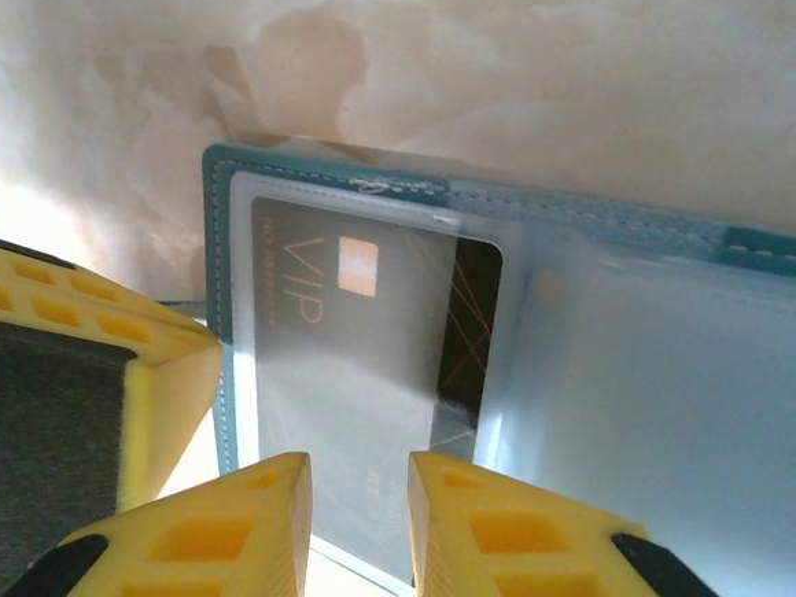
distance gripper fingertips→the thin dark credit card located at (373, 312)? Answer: approximately 31mm
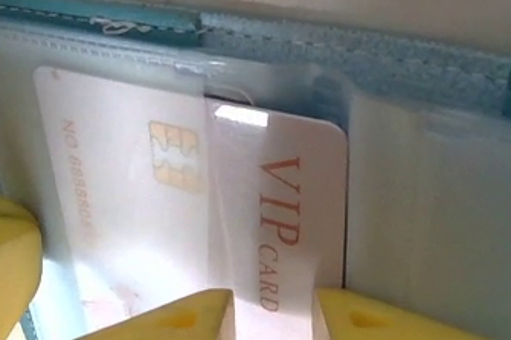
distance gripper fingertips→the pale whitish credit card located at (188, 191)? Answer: approximately 24mm
